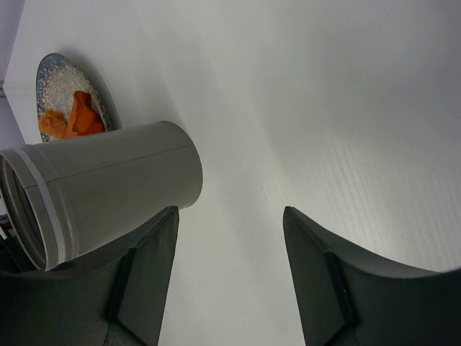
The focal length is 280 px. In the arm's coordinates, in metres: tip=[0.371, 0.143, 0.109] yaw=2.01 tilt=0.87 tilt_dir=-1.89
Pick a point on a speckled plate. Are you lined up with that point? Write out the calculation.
Speckled plate: pixel (60, 78)
Going straight down, the gripper lands at: (313, 171)
Error right in the picture ≈ -0.430 m
Error up in the picture ≈ 0.076 m
Picture right, in the arm's axes = (cos(yaw), sin(yaw)) = (cos(2.01), sin(2.01)) = (-0.425, 0.905)
Picture up, in the arm's axes = (-sin(yaw), cos(yaw)) = (-0.905, -0.425)
Move = error right · picture right + error up · picture up = -0.430 · (-0.425, 0.905) + 0.076 · (-0.905, -0.425) = (0.114, -0.421) m
Goal = tip + move = (0.371, 0.143) + (0.114, -0.421) = (0.485, -0.278) m
Distance to move = √(0.114² + (-0.421)²) = 0.436 m
Lined up (within 0.02 m)? 0.436 ≥ 0.02, so no
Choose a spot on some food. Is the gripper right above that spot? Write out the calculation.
Food: pixel (52, 122)
Going straight down, the gripper lands at: (313, 171)
Error right in the picture ≈ -0.444 m
Error up in the picture ≈ 0.007 m
Picture right, in the arm's axes = (cos(yaw), sin(yaw)) = (cos(2.01), sin(2.01)) = (-0.425, 0.905)
Picture up, in the arm's axes = (-sin(yaw), cos(yaw)) = (-0.905, -0.425)
Move = error right · picture right + error up · picture up = -0.444 · (-0.425, 0.905) + 0.007 · (-0.905, -0.425) = (0.182, -0.405) m
Goal = tip + move = (0.371, 0.143) + (0.182, -0.405) = (0.553, -0.262) m
Distance to move = √(0.182² + (-0.405)²) = 0.444 m
Lined up (within 0.02 m)? 0.444 ≥ 0.02, so no
